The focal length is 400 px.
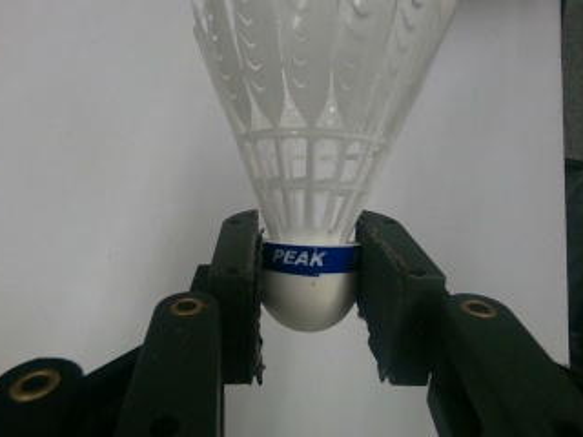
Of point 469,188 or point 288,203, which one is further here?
point 469,188

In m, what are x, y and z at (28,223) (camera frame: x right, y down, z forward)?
(-0.179, 0.003, 0.260)

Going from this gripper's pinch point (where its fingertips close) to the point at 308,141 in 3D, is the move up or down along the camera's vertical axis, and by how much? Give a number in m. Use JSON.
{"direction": "up", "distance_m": 0.022}

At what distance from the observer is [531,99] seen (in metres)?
0.261

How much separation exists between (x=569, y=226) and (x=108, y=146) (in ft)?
1.244

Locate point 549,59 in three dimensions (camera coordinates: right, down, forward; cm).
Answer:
(17.2, -10.6, 27.0)

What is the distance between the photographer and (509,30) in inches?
11.09

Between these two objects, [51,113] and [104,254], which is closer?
[104,254]

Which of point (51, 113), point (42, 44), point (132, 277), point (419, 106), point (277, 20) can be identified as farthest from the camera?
point (42, 44)

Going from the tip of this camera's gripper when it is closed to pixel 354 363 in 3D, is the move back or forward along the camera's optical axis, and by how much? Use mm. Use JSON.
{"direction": "forward", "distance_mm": 97}

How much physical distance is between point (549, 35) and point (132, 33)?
31.1 cm

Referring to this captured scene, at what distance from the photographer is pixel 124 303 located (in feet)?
0.765

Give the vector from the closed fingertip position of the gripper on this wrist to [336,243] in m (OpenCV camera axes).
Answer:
(0.005, -0.002, -0.029)

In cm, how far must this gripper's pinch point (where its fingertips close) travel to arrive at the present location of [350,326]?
12.0

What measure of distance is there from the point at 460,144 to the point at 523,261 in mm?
79

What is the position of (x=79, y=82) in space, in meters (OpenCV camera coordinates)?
(-0.168, -0.107, 0.303)

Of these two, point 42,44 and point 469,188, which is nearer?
point 469,188

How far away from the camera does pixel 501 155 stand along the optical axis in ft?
0.813

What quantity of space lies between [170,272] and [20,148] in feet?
0.527

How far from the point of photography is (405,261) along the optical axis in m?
0.077

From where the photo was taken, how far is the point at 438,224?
235 millimetres

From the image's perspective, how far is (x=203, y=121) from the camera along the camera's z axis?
27.8cm

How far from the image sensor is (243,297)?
7.4 centimetres

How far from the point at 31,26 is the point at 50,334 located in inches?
10.72

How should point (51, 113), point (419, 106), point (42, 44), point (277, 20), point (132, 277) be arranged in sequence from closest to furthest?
1. point (277, 20)
2. point (132, 277)
3. point (419, 106)
4. point (51, 113)
5. point (42, 44)

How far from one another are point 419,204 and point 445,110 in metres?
0.071

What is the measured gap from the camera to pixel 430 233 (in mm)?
234
